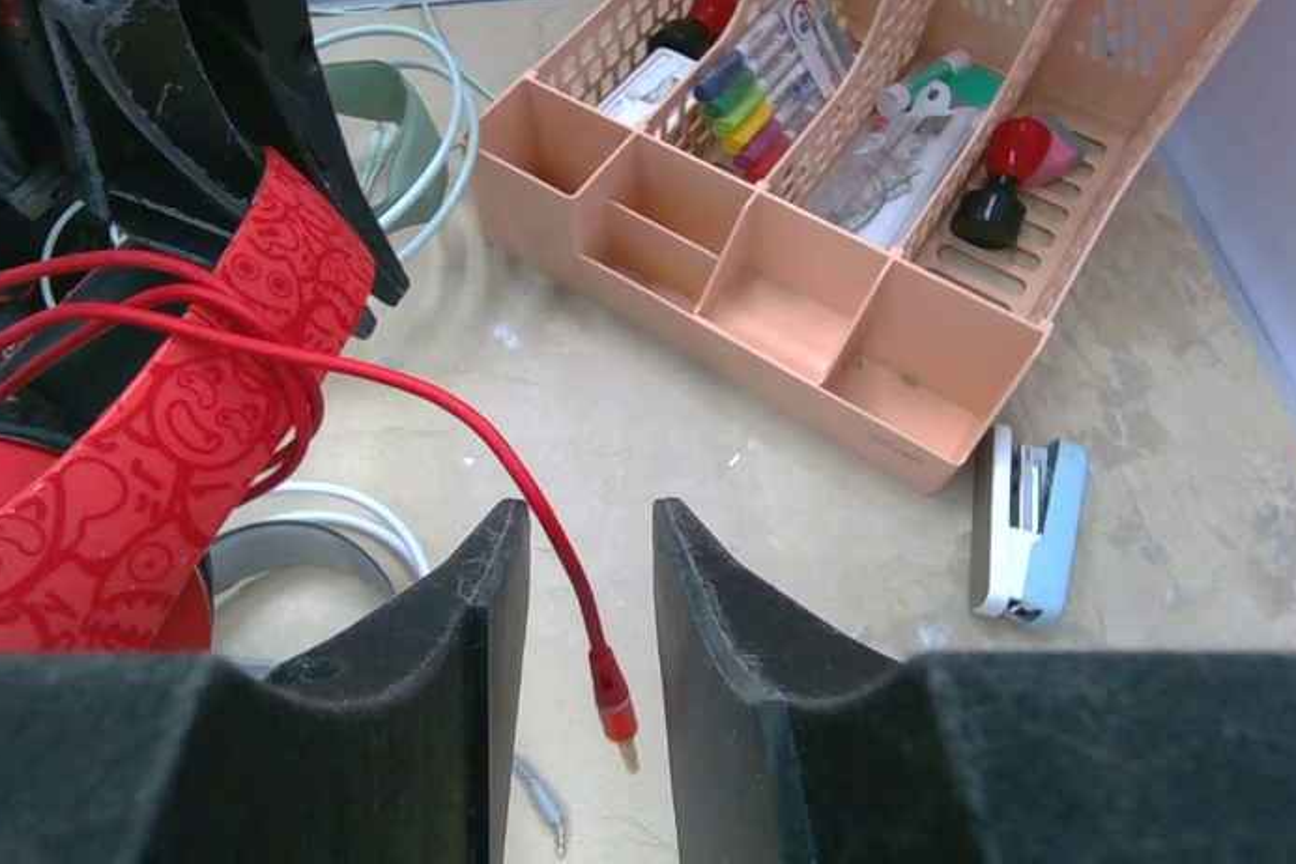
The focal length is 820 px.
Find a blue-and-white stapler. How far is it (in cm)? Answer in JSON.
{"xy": [1027, 475], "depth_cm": 42.8}
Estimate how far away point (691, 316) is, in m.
0.457
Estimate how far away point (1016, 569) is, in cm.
40.3
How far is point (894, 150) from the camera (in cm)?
53.0
